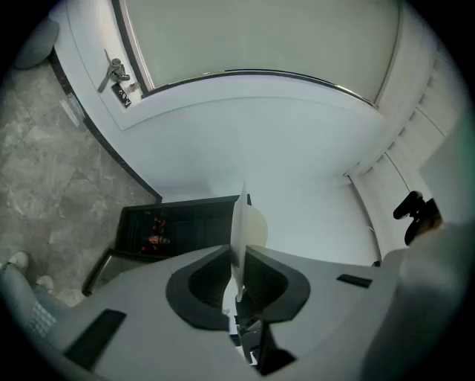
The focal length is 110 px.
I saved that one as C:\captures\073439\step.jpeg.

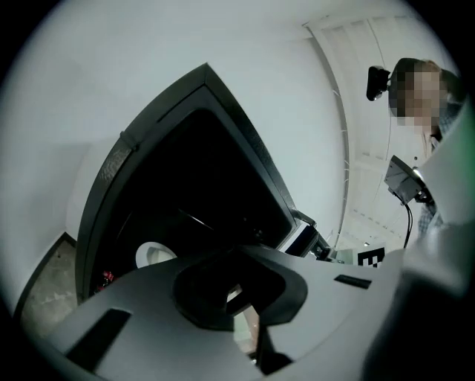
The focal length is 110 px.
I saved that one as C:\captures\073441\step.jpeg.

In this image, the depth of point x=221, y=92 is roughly 9.2 centimeters.
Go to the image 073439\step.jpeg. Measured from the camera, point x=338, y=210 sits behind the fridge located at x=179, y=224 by 22.0 centimeters.
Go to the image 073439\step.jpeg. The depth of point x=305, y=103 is 52.0 centimeters.
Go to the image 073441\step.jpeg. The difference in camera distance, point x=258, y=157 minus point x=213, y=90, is 5.0 centimeters.
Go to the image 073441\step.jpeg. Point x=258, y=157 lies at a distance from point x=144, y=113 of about 13.0 centimeters.
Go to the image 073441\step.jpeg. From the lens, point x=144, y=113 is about 7.0 centimeters away.
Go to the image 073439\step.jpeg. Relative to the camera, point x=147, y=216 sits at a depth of 72.8 centimeters.
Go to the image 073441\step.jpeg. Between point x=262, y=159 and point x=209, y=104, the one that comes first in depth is point x=209, y=104.
